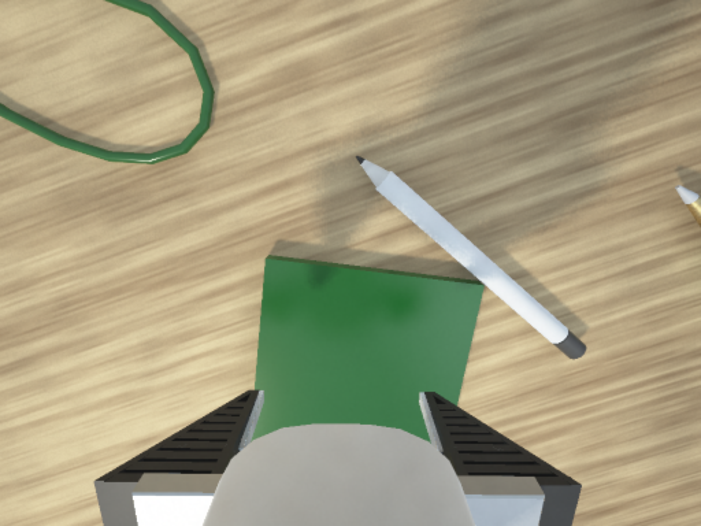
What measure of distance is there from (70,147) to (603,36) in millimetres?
220

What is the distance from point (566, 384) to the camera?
0.183 metres

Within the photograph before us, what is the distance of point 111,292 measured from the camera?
165 mm

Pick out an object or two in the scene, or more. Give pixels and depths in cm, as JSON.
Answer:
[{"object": "tile", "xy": [359, 344], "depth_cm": 16.6}, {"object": "pen", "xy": [473, 259], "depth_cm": 15.6}]

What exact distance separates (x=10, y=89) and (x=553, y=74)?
21.9 centimetres

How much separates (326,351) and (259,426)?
51mm

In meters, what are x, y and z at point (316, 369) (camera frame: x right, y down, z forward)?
(-0.016, 0.049, 0.168)

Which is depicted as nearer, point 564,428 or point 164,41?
point 164,41

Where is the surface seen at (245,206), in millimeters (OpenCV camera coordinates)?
(-46, -25, 158)

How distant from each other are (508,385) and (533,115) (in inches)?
5.00

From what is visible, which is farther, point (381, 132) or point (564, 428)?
point (564, 428)

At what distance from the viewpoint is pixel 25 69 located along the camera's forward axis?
0.143 m

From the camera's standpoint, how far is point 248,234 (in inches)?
6.32

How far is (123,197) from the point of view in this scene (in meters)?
0.155

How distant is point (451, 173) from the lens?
15.7 cm

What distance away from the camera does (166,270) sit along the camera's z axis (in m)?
0.163

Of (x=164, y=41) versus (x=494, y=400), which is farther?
(x=494, y=400)

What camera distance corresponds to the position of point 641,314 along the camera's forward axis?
0.574ft
